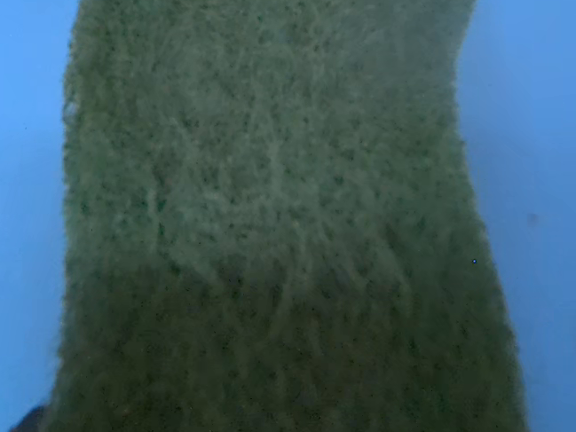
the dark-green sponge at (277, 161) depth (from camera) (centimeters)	9
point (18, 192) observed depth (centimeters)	11
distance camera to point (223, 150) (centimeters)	9
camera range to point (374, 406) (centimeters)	9
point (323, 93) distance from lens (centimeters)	9
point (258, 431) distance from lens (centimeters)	8
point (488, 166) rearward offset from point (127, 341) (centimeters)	3
